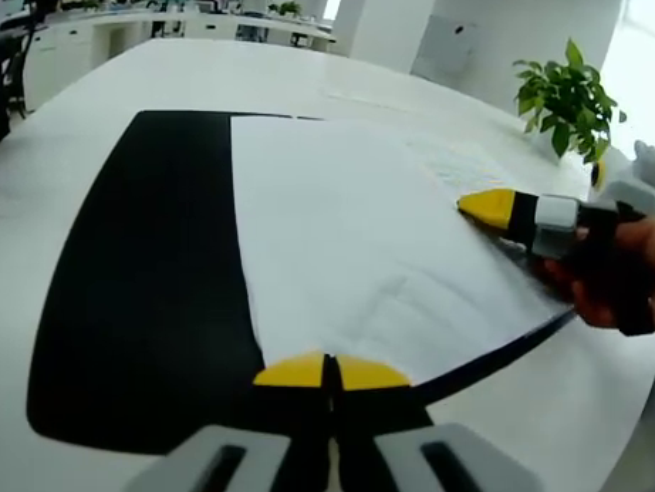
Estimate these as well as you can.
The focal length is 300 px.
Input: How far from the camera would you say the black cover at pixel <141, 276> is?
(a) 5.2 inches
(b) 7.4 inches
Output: a
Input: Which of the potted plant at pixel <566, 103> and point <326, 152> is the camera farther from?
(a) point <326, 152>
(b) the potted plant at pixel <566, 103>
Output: b
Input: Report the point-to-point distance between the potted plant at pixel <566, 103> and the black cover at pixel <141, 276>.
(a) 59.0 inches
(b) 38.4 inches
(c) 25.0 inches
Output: b
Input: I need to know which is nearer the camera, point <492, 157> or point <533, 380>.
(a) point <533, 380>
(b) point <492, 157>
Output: a
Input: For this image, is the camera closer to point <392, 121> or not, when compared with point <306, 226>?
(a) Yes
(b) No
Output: b
